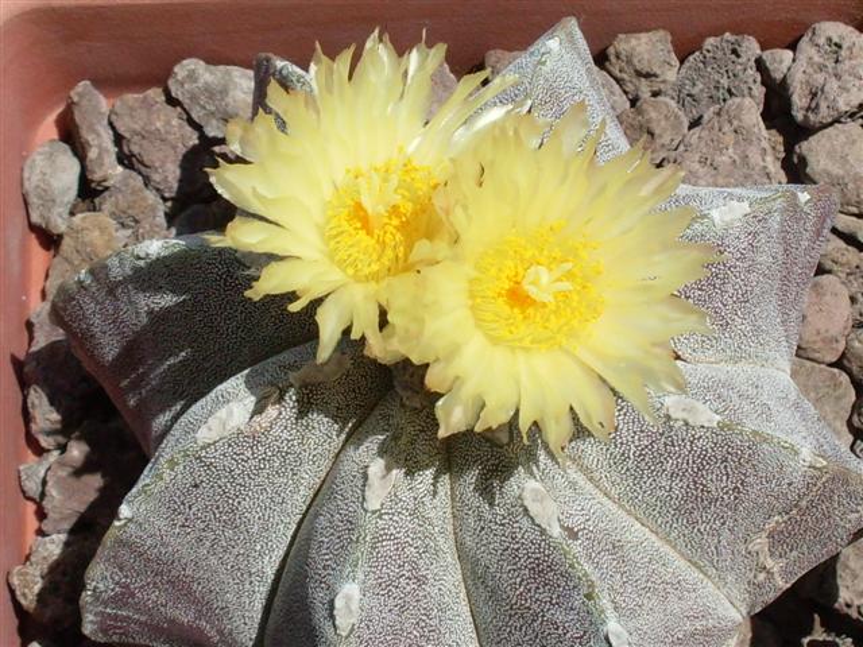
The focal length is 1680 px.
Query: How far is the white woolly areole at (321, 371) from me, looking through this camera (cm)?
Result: In camera coordinates, the white woolly areole at (321, 371) has a depth of 32.8 centimetres.
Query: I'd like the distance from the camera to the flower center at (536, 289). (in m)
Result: The range from the camera to the flower center at (536, 289) is 0.294 metres.
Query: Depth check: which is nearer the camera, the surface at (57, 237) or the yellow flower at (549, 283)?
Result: Looking at the surface at (57, 237) and the yellow flower at (549, 283), the camera sits closer to the yellow flower at (549, 283).
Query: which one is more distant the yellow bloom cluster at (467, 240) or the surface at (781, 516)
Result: Of the pair the yellow bloom cluster at (467, 240) and the surface at (781, 516), the one farther out is the surface at (781, 516).
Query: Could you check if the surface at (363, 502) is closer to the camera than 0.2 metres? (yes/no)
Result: No
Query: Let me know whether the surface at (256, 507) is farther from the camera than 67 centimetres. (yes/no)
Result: No
